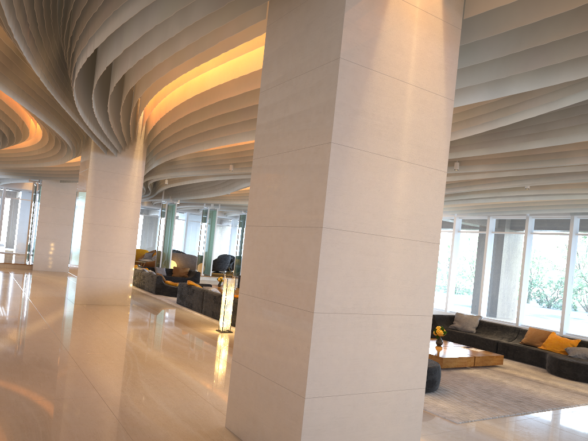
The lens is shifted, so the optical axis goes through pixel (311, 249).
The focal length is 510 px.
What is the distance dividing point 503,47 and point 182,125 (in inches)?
249

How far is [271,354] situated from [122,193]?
365 inches

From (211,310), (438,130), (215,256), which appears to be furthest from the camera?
(215,256)

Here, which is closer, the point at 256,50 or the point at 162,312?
the point at 256,50

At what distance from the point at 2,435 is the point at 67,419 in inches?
22.1

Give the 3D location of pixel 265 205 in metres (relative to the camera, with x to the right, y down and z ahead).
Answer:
(-0.41, -0.39, 4.47)

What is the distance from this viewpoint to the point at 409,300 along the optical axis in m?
4.24

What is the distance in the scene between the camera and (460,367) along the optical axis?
8509 millimetres

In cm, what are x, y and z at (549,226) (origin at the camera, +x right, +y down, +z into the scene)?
(697, -68, 1491)

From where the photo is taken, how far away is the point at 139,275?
55.0ft

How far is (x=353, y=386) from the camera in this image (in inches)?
155

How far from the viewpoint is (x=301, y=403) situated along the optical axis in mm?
3726

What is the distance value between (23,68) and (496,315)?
14.1 metres

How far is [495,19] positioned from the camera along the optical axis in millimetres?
4471

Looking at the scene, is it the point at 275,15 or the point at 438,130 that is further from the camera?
the point at 275,15

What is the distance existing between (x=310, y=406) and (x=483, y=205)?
13.5m

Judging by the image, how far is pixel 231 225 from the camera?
107 feet

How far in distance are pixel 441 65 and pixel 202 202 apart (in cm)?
1917

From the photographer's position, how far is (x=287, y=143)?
4.25m

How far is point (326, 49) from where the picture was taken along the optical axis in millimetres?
3887

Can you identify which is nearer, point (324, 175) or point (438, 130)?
point (324, 175)

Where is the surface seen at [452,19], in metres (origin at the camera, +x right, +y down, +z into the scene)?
(1.21, -1.98, 4.36)

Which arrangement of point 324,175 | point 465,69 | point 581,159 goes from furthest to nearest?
point 581,159
point 465,69
point 324,175
